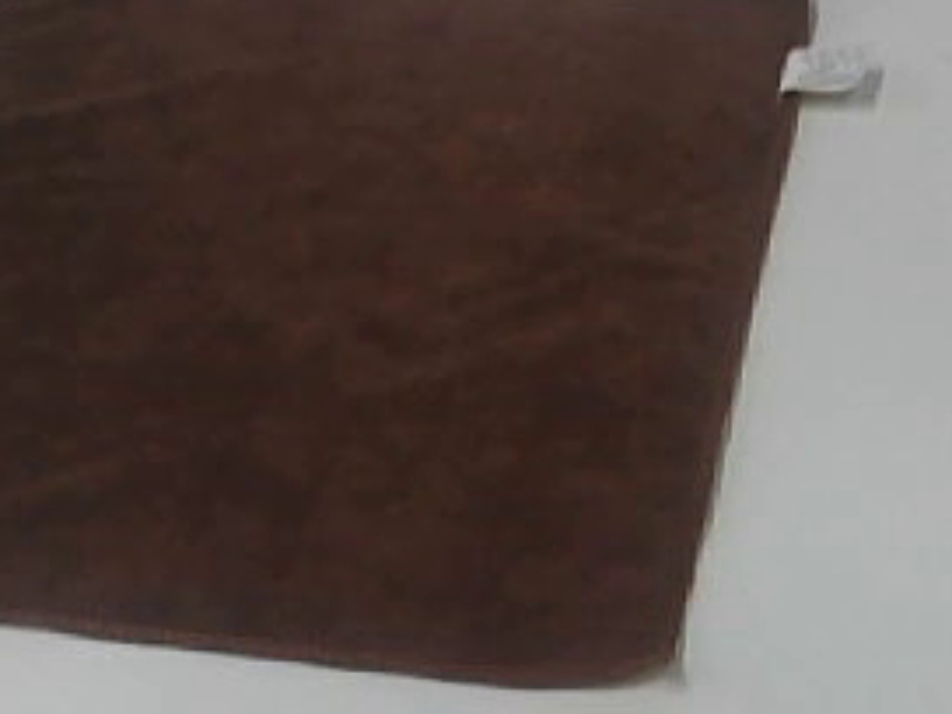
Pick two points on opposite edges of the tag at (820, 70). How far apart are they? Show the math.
Actual size ≈ 3.3 cm
Opposite edges: (782, 70), (880, 70)
Size in the image = 880 - 782 = 98 px
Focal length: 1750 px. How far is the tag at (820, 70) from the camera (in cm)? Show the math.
Distance from the camera = focal length * actual size / size in the image = 1750 * 3.3 / 98 = 58.9 cm
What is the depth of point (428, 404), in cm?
52.0
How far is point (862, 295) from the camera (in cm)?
53.8
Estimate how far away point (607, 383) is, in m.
0.52
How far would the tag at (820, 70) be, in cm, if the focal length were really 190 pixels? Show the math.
Distance from the camera = focal length * actual size / size in the image = 190 * 3.3 / 98 = 6.4 cm
